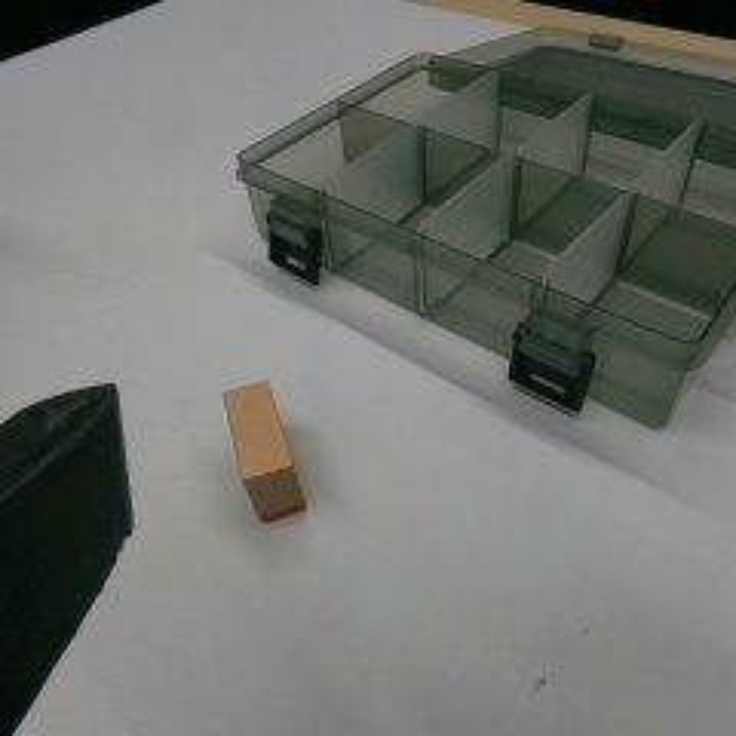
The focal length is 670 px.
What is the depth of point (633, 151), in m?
0.301
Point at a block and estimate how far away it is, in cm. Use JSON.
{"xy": [265, 452], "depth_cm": 19.2}
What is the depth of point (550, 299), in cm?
20.4
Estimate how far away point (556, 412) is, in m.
0.225
